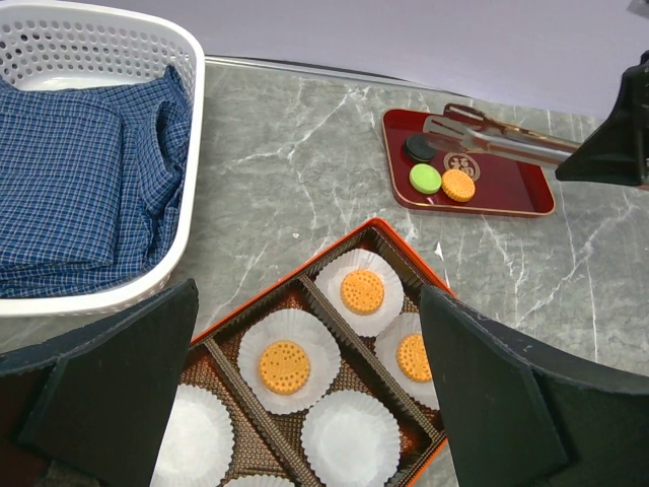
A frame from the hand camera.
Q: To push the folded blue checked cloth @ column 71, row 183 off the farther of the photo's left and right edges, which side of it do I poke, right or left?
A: Left.
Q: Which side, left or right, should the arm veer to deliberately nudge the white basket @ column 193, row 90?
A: Left.
